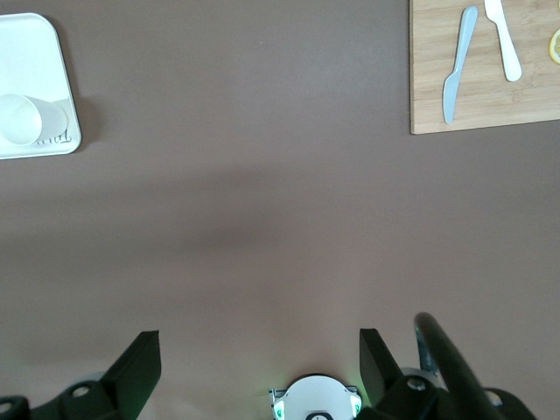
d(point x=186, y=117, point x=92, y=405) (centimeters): 54
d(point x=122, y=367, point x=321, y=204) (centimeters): 52
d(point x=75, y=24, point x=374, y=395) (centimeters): 67
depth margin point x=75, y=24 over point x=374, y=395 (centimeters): 42
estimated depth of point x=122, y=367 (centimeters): 12
